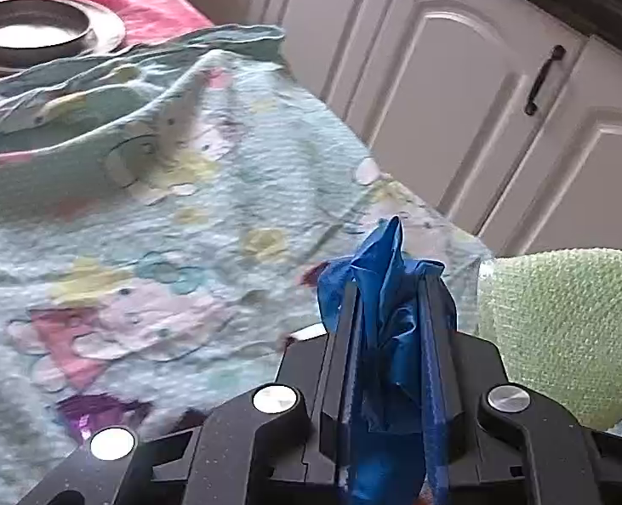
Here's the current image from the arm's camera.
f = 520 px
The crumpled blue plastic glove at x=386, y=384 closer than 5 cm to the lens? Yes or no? No
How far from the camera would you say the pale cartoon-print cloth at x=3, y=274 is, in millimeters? 256
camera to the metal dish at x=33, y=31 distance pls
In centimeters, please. 43.5
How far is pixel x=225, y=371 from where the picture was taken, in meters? 0.266
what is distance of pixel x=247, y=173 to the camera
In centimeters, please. 38.5
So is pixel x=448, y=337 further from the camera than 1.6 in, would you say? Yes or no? Yes
